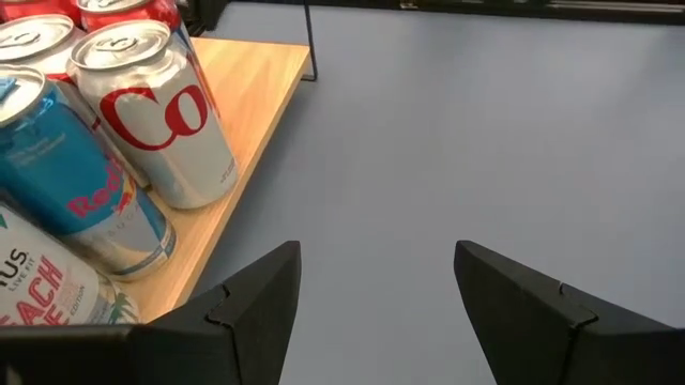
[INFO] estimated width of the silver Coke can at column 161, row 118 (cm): 6
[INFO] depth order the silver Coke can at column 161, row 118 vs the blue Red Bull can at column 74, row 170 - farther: silver Coke can
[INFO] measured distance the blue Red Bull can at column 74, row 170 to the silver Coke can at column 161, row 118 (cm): 5
